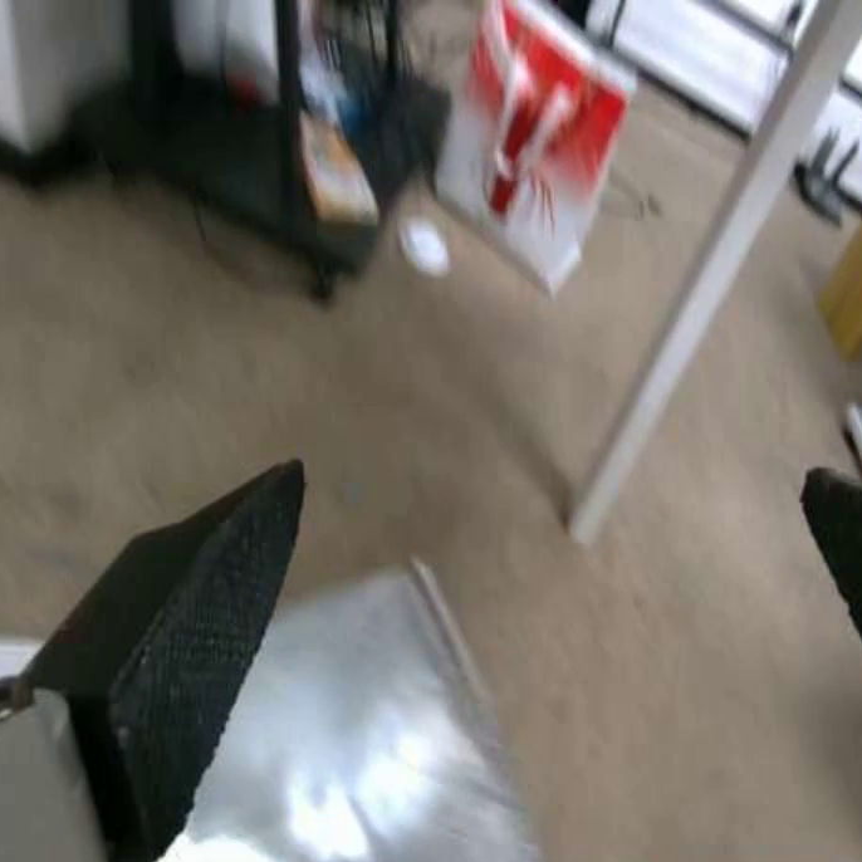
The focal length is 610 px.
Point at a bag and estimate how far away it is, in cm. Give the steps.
Location: (542, 98)
Edges: (451, 114), (608, 168)
Size in the image = sqrt((608 - 451)^2 + (168 - 114)^2) = 166 px
Real size ≈ 30.5 cm
Depth = focal length * real size / size in the image = 610 * 30.5 / 166 = 112.1 cm
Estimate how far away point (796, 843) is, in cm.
64.6
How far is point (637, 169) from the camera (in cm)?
178.9
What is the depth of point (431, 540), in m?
0.718
